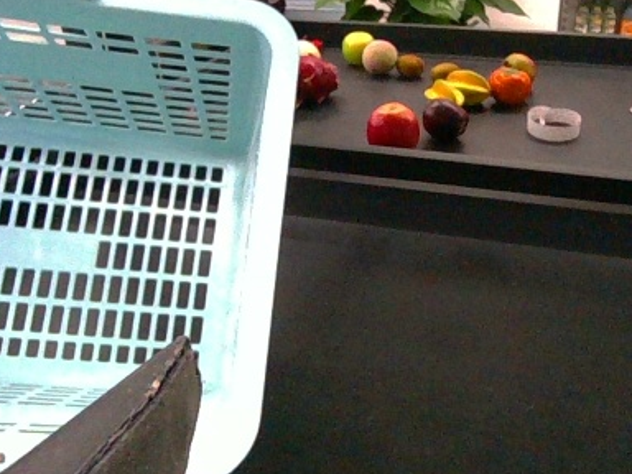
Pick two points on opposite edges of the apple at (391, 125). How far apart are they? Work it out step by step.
True size ≈ 9.1 cm
Edges: (367, 125), (418, 125)
Size in pixels = 418 - 367 = 51 px
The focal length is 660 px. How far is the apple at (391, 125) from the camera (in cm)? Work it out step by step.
Depth = focal length * true size / size in pixels = 660 * 9.1 / 51 = 117.8 cm
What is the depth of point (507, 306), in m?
0.80
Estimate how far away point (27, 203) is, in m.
0.53
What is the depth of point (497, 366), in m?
0.71
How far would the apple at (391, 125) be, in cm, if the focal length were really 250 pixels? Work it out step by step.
Depth = focal length * true size / size in pixels = 250 * 9.1 / 51 = 44.6 cm
